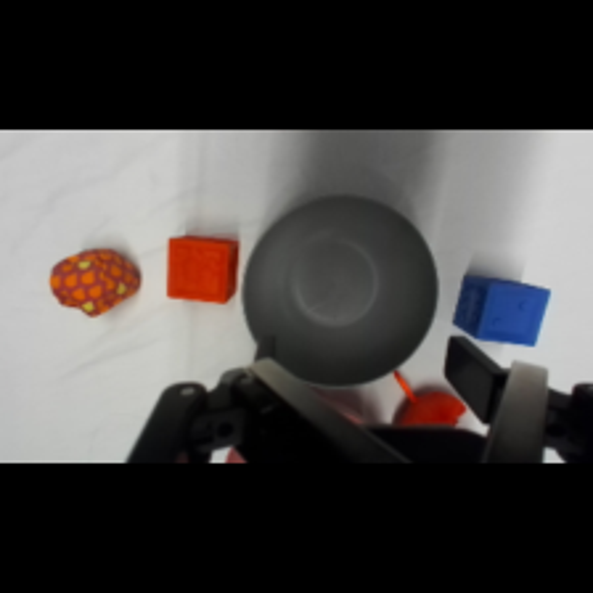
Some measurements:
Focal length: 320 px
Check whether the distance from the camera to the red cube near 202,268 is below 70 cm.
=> Yes
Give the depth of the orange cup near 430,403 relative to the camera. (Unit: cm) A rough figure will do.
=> I'd estimate 33 cm.
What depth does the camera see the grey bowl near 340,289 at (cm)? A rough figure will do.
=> Close to 34 cm.
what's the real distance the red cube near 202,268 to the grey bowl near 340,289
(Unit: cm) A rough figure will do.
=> About 14 cm.
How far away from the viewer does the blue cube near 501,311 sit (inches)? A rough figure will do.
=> About 11 in.
